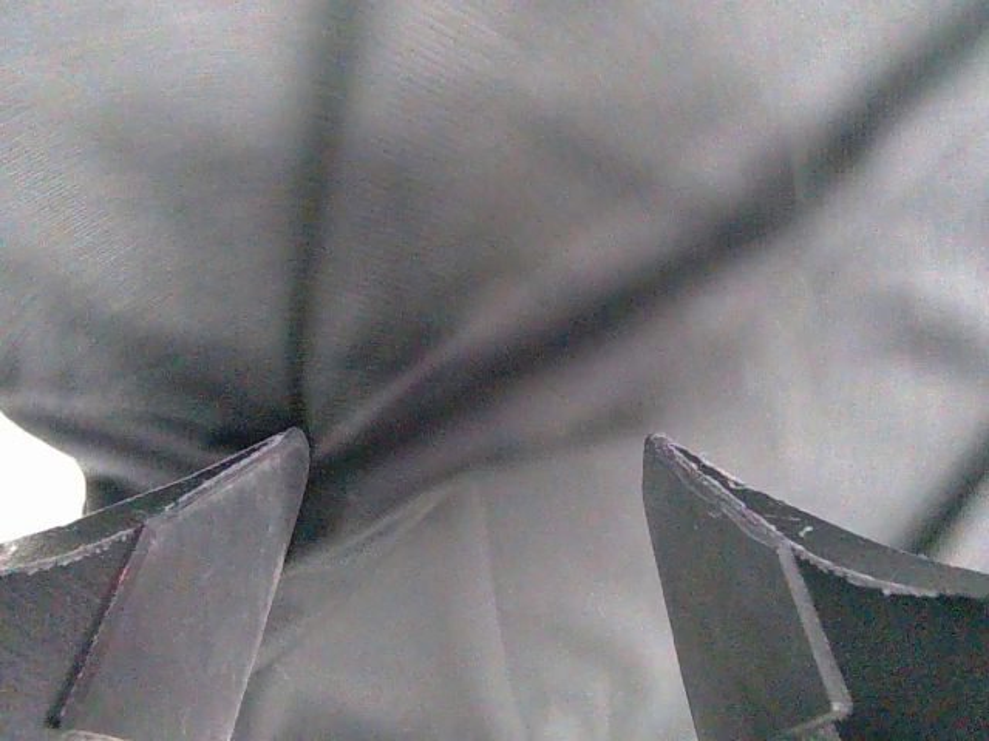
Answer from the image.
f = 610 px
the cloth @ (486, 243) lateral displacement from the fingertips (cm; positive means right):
+0.4
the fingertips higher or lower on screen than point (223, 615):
higher
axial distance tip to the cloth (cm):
3.2
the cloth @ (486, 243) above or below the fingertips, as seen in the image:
above
